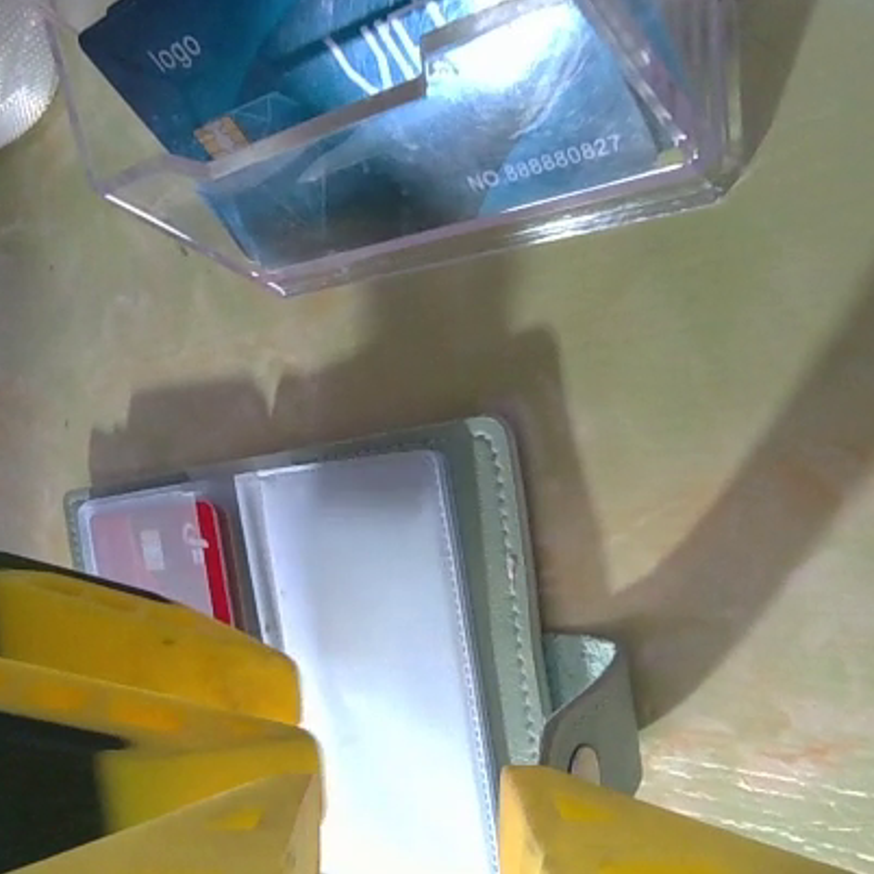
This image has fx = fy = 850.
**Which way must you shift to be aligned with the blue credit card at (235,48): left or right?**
Left

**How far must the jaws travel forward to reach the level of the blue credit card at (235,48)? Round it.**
3 in

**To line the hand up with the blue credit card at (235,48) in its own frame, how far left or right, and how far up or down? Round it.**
Left: 1 in, up: 3 in

